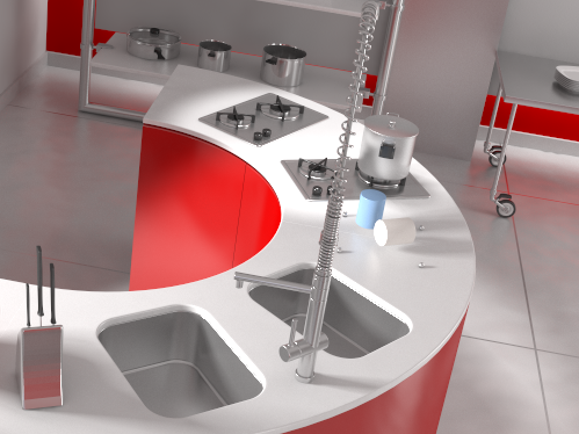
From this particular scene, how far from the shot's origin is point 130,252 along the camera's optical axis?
4.61m

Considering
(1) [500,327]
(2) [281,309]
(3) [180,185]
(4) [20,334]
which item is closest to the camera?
(4) [20,334]

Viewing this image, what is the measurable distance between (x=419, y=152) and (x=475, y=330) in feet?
5.88

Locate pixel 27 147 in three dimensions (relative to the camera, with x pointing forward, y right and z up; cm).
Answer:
(538, -138, 36)

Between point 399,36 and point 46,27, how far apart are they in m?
2.22

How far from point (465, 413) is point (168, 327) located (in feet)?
5.26

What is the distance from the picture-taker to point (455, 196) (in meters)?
5.58

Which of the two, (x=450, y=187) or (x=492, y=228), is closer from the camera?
(x=492, y=228)

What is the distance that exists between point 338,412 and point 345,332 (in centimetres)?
59

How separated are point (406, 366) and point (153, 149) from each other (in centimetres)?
155

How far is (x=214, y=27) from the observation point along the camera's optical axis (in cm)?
589

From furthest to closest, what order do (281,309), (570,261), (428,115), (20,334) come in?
(428,115) > (570,261) > (281,309) > (20,334)

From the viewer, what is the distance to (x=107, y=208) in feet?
16.2

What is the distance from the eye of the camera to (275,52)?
18.6 ft

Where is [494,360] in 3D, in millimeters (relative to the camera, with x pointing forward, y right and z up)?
(4277, 840, -585)

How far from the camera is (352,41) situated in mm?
5834

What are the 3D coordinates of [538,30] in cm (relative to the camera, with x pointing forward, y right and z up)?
(568, 138, 103)

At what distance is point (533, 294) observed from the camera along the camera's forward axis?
4.79 metres

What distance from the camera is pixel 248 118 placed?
3.86 m

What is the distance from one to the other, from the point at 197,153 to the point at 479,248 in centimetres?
189

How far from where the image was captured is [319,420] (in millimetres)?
2432

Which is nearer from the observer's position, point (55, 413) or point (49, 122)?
point (55, 413)

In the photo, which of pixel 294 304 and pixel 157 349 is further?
pixel 294 304
